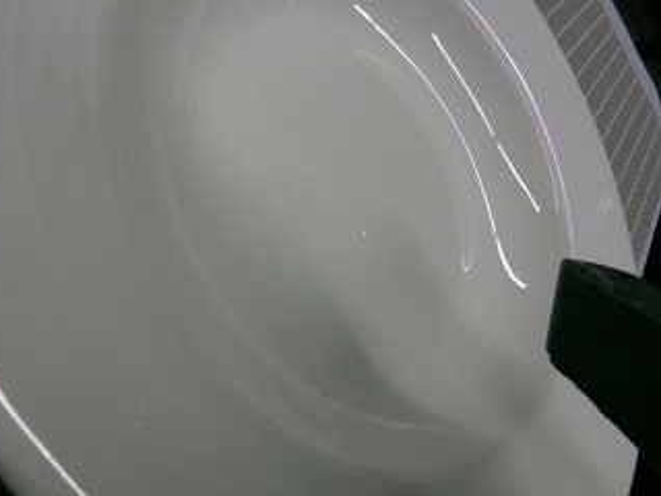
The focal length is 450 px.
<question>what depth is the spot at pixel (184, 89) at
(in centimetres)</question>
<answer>The camera is 10.7 centimetres from the spot at pixel (184, 89).</answer>
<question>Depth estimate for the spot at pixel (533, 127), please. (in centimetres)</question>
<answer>Roughly 16.0 centimetres.</answer>
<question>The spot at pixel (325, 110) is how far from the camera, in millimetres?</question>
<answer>136 millimetres from the camera.</answer>
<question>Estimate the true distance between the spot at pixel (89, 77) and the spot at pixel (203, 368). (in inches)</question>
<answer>They're about 2.2 inches apart.</answer>
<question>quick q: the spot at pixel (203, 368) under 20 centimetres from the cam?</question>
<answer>yes</answer>
